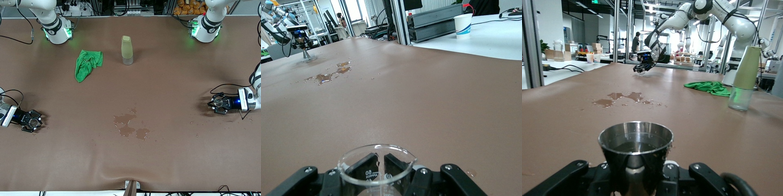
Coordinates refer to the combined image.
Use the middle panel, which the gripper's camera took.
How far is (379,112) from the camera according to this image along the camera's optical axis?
284mm

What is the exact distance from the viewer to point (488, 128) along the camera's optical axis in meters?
0.197

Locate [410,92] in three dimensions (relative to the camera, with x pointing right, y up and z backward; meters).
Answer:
(0.038, 0.013, -0.325)

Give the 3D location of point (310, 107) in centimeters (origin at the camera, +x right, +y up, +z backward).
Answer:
(-19.4, -2.1, -37.1)

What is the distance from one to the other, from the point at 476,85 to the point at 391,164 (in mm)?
238

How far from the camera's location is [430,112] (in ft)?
0.829

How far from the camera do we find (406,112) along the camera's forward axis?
0.877 ft

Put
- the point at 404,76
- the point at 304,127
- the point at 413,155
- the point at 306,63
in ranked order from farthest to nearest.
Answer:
the point at 306,63
the point at 404,76
the point at 304,127
the point at 413,155

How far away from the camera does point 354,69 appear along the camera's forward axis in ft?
1.858

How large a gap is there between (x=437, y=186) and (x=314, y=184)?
0.252 ft

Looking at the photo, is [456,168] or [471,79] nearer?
[456,168]

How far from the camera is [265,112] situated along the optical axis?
16.10 inches

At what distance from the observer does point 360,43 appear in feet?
3.604

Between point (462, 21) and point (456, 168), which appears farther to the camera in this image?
point (462, 21)

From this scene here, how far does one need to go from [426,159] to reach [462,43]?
53.5 centimetres

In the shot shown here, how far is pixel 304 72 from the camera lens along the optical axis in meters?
0.724

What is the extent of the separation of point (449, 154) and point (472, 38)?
569mm
